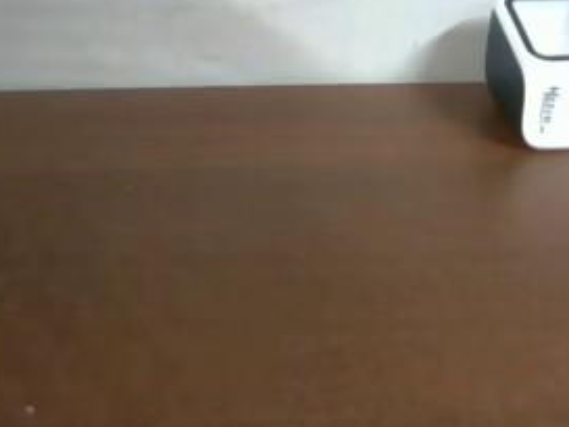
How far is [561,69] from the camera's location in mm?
487

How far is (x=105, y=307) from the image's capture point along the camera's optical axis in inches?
14.55

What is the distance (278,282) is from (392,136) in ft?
0.66

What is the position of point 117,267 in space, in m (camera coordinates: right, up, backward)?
(-0.098, -0.032, -0.400)

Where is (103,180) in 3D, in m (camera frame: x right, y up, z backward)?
(-0.130, 0.024, -0.484)

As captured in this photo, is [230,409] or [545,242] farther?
[545,242]

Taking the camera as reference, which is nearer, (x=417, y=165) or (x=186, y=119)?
(x=417, y=165)

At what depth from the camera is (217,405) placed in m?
0.32

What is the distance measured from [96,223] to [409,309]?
0.21m

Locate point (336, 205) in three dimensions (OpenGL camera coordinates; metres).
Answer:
(0.035, 0.006, -0.456)

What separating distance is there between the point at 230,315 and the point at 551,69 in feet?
0.98

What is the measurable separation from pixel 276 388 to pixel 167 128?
292 millimetres

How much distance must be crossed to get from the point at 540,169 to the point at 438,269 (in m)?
0.15

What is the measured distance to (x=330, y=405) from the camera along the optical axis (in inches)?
12.41

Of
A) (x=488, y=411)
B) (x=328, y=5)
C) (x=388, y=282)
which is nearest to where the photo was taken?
(x=488, y=411)

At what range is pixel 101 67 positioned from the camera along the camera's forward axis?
2.010ft

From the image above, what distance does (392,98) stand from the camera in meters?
0.60

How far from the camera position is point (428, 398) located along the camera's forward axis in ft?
1.04

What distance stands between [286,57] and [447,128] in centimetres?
16.1

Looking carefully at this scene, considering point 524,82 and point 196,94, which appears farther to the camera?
point 196,94

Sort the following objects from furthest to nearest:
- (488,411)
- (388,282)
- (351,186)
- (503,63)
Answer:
(503,63), (351,186), (388,282), (488,411)

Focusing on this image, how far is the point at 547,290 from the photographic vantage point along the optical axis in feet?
1.25

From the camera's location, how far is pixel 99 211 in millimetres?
449
